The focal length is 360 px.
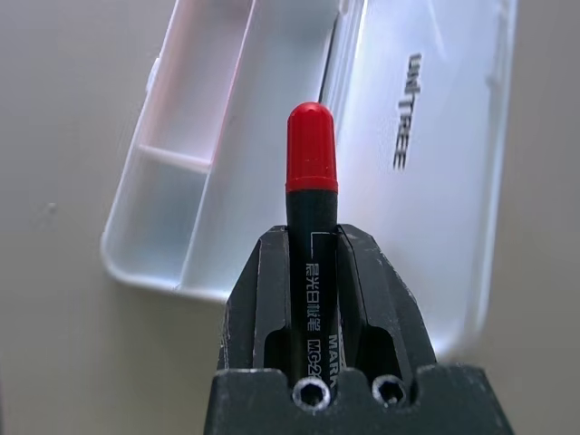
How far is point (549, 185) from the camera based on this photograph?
0.726 ft

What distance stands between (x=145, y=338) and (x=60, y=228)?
0.067m

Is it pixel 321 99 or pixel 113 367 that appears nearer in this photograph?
pixel 113 367

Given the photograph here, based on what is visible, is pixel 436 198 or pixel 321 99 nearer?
pixel 436 198

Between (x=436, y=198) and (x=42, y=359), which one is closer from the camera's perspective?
(x=436, y=198)

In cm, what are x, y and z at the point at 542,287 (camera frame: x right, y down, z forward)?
(15.2, 4.1, 20.9)

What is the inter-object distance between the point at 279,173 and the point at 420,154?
0.243 ft

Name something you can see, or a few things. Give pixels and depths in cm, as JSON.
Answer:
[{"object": "red-capped black marker pen", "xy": [311, 226], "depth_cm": 11.2}]

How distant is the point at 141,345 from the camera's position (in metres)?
0.169

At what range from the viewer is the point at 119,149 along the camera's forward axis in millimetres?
181

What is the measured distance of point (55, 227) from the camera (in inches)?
6.70

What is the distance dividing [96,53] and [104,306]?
0.427ft

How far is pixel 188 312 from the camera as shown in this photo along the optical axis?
0.175 m

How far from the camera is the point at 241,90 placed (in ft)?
0.629

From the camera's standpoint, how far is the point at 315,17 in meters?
0.207

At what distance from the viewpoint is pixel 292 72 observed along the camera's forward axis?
198 mm

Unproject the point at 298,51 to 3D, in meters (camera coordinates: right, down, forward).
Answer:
(0.008, -0.094, 0.202)

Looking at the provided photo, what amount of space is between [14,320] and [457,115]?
8.13 inches
